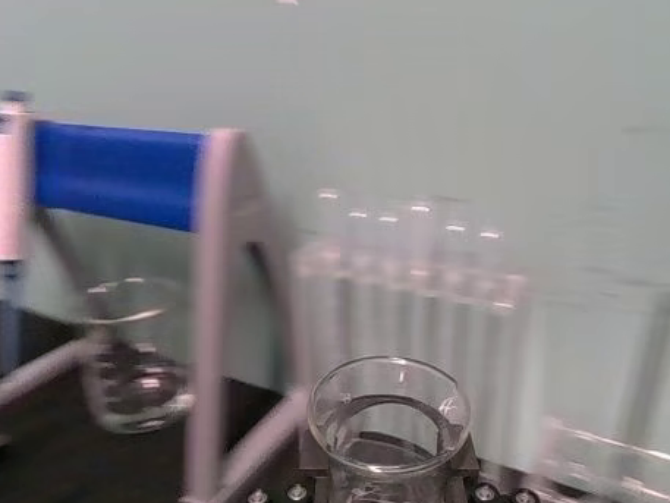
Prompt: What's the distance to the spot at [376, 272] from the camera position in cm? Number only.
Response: 40

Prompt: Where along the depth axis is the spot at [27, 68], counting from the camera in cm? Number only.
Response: 61

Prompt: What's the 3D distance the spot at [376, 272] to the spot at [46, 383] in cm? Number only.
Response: 41

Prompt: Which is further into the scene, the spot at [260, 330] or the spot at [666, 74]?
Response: spot at [260, 330]

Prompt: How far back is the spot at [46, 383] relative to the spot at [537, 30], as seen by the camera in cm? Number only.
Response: 26

